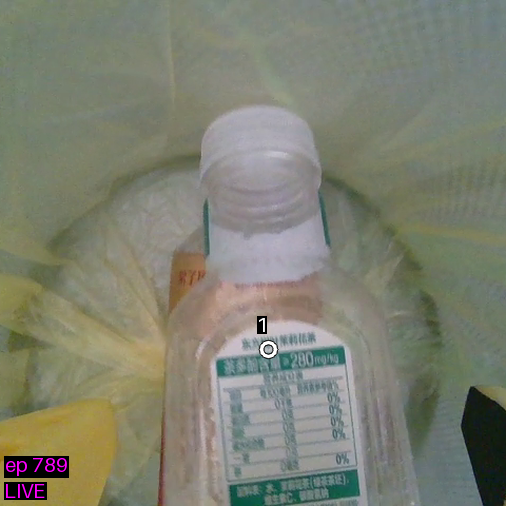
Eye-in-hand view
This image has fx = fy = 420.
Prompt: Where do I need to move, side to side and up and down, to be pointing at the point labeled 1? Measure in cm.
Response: 0.5 to the left, 1.0 up

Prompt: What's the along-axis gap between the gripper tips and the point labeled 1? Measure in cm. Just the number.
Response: 0.8

